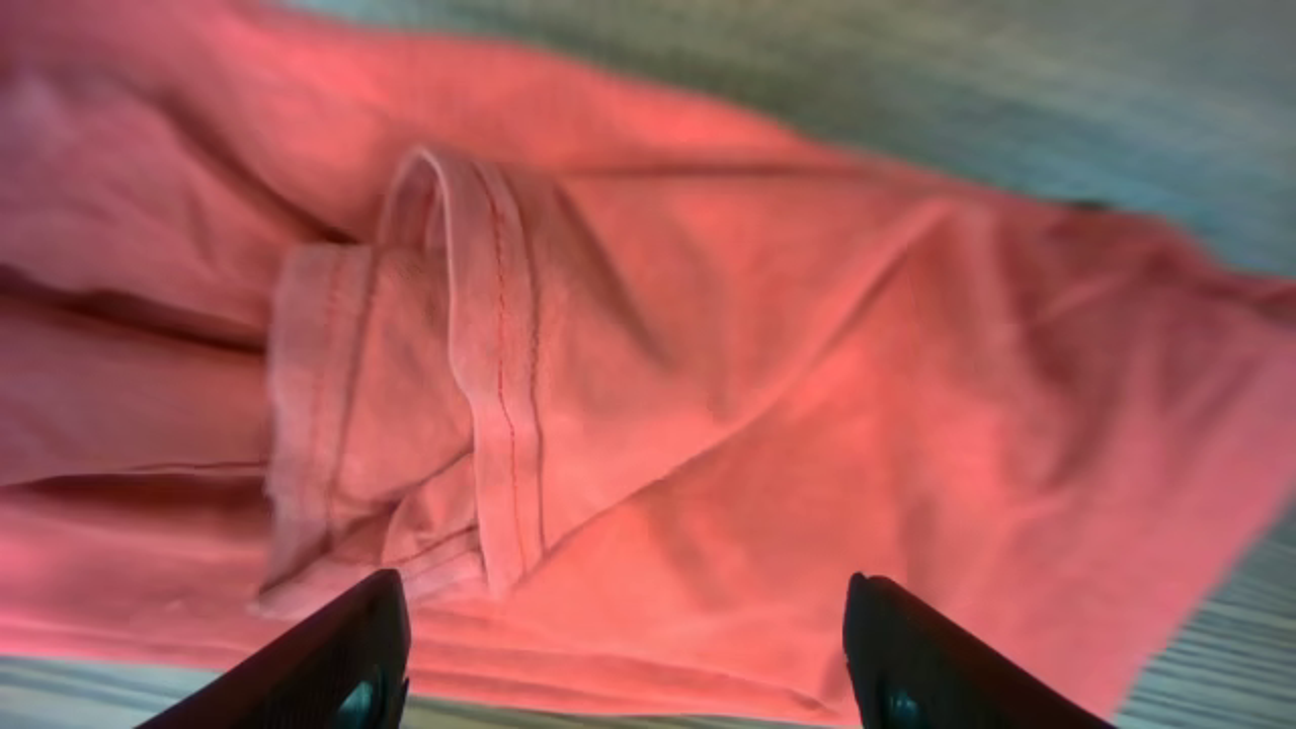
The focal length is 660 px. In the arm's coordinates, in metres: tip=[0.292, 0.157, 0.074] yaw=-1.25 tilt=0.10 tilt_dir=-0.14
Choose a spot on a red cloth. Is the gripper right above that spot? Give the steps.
Red cloth: at (644, 371)
Spot straight below the gripper: (629, 408)
Error right in the picture: about 0.004 m
Error up in the picture: about 0.008 m
Picture right, in the arm's axes = (cos(yaw), sin(yaw)) = (cos(-1.25), sin(-1.25)) = (0.315, -0.949)
Picture up, in the arm's axes = (-sin(yaw), cos(yaw)) = (0.949, 0.315)
Move = error right * picture right + error up * picture up = 0.004 * (0.315, -0.949) + 0.008 * (0.949, 0.315) = (0.009, -0.001) m
Goal = tip + move = (0.292, 0.157) + (0.009, -0.001) = (0.301, 0.156) m
Length of the move = sqrt(0.009^2 + (-0.001)^2) = 0.009 m
Lined up (within 0.02 m)? 0.009 < 0.02, so yes
